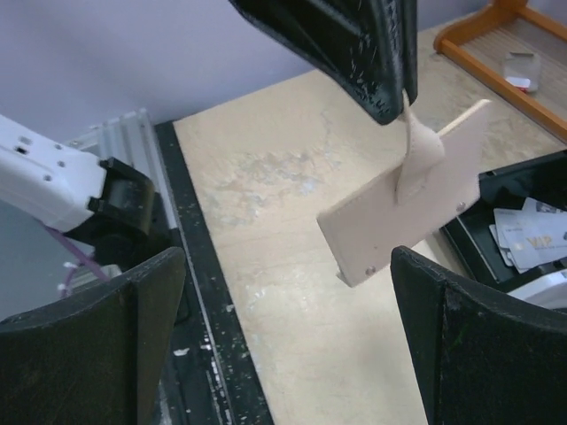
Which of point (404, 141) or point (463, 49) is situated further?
point (463, 49)

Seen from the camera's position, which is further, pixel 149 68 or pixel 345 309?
pixel 149 68

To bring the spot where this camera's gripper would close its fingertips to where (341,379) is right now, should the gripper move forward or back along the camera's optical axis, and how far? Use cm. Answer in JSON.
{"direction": "forward", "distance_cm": 20.6}

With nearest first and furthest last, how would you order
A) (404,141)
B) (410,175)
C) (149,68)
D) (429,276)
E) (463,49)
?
(429,276)
(410,175)
(404,141)
(149,68)
(463,49)

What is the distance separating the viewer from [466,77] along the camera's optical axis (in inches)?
22.34

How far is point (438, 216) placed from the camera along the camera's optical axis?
0.20 metres

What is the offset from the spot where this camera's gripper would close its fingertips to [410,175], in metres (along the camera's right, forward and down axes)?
(0.057, 0.009, -0.035)

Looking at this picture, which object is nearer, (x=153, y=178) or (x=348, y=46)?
(x=348, y=46)

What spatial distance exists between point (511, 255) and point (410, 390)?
19.0cm

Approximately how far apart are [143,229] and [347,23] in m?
0.29

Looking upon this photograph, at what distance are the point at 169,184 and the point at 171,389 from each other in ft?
0.94

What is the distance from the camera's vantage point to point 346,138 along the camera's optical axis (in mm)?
528

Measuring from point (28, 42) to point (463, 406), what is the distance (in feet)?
2.00

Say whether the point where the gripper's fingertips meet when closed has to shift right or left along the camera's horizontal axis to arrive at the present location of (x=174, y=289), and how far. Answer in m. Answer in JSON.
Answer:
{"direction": "left", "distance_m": 0.044}

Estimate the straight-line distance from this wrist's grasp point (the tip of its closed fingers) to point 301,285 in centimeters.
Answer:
27.3

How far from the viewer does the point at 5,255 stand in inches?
18.81

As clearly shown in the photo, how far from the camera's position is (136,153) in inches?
22.00

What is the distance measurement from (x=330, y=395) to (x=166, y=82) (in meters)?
0.53

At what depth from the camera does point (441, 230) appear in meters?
0.40

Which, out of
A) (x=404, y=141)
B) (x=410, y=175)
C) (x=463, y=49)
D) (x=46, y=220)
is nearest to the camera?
(x=410, y=175)

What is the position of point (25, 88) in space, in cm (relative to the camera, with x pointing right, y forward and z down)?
(-38.5, 50.0, -18.8)

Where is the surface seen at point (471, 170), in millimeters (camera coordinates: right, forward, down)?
(99, 188, -25)

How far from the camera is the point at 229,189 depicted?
504 millimetres

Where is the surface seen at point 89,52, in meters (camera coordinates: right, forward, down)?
(-0.290, 0.497, -0.238)

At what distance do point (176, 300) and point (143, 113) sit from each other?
0.56 meters

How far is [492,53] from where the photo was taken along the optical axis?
1.932 ft

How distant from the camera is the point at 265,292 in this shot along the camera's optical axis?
1.361ft
